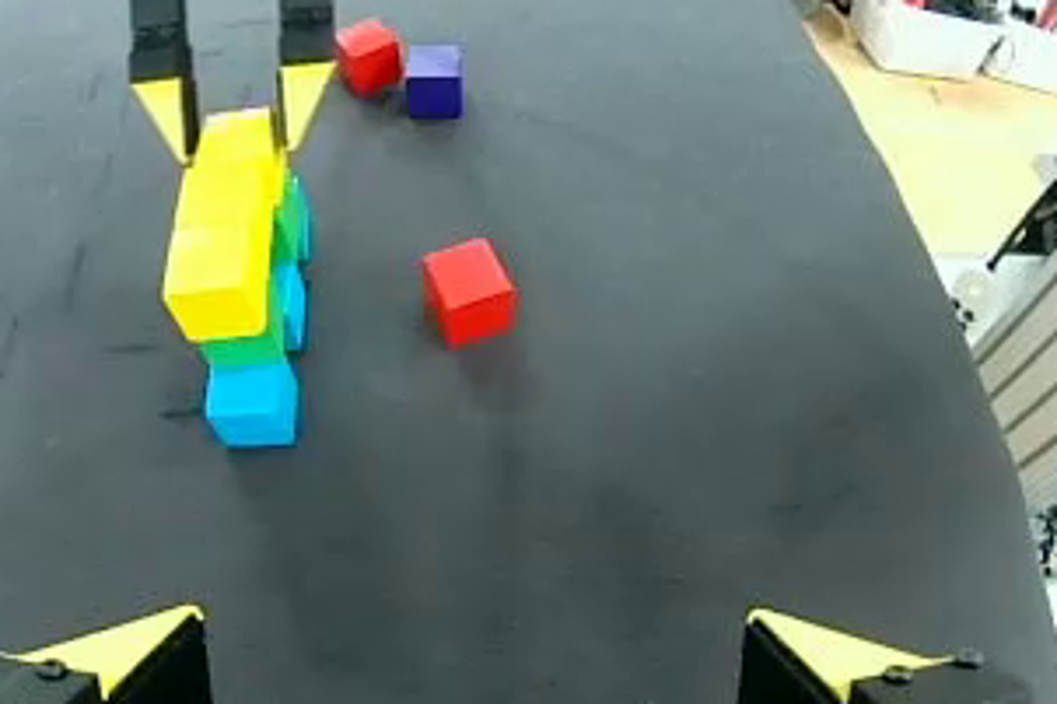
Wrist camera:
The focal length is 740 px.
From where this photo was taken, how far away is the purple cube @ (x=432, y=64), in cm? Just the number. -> 38.5
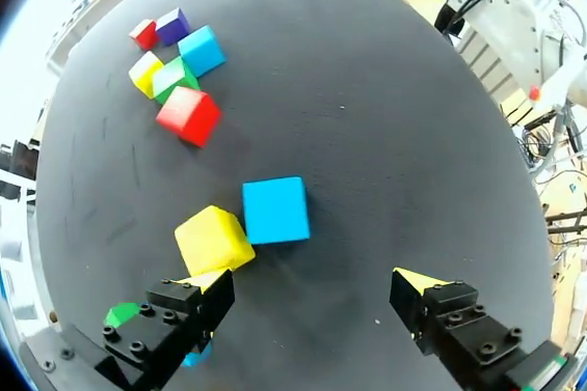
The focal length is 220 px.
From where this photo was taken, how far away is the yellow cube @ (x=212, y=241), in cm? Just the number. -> 10.3
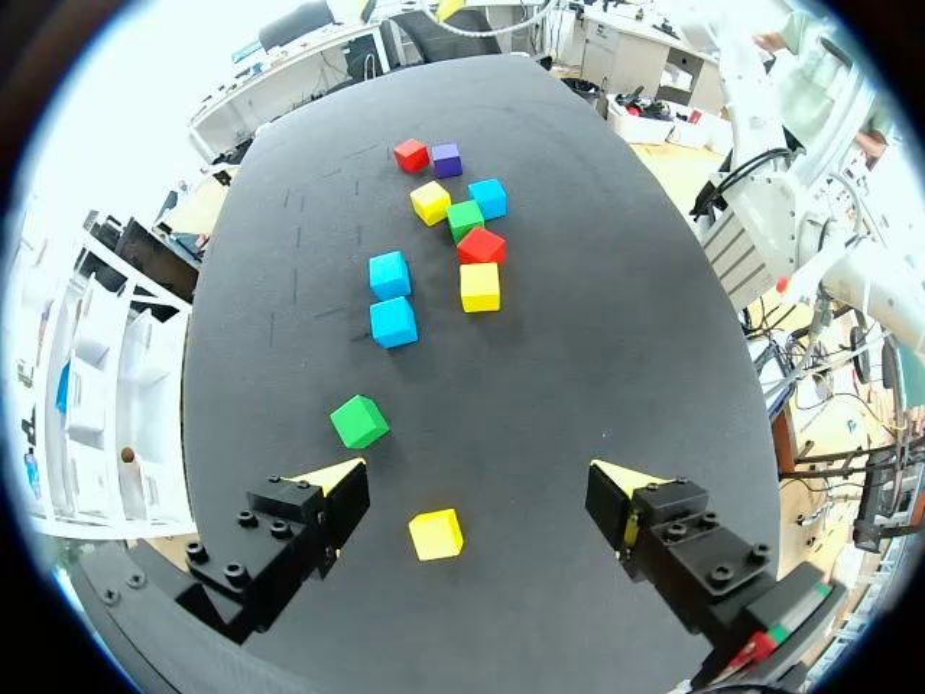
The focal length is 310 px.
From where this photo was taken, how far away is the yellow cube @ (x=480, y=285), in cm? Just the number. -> 23.6
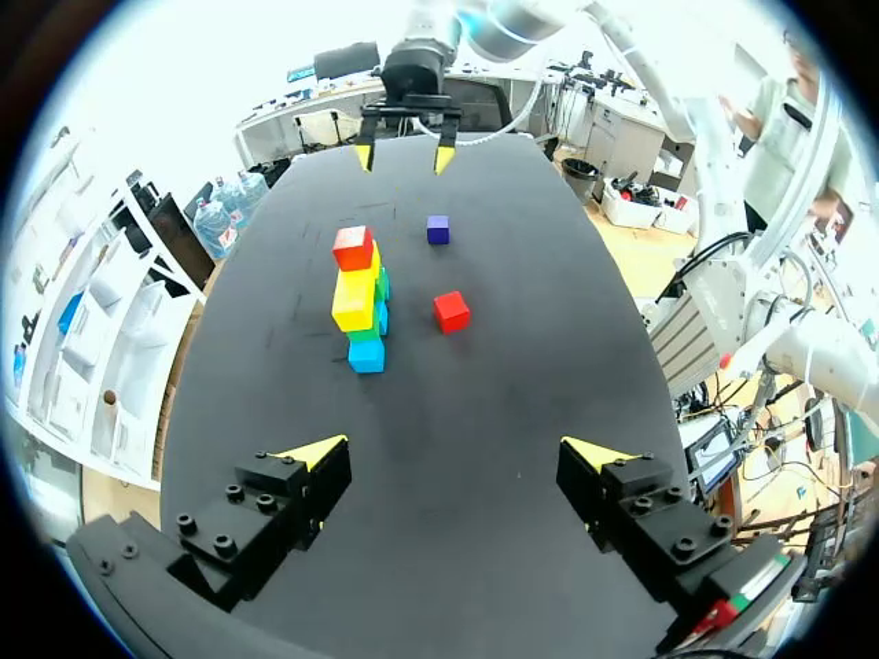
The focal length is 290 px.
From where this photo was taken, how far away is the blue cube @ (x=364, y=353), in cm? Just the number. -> 27.9
